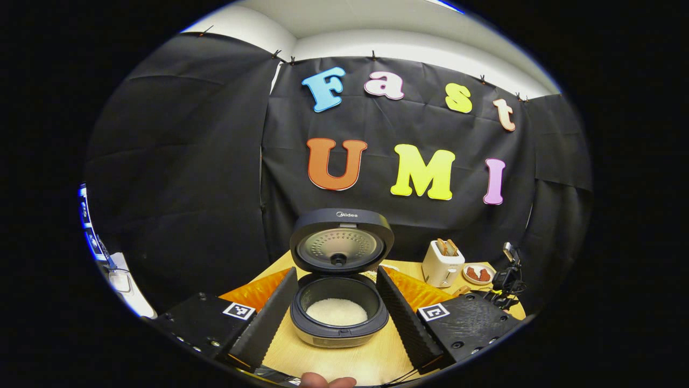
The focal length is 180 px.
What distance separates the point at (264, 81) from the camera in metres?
About 0.663 m.

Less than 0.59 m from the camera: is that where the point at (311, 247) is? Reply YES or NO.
YES.

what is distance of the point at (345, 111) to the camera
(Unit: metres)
About 0.787 m.

